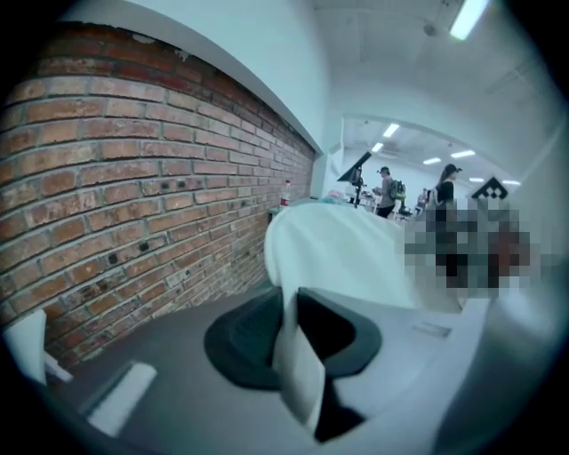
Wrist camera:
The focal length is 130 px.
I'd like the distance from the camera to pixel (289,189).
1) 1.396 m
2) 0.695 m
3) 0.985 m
3) 0.985 m
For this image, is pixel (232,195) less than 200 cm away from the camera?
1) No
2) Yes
2) Yes
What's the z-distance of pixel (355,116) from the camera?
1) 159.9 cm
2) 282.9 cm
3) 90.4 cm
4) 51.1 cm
1) 159.9 cm
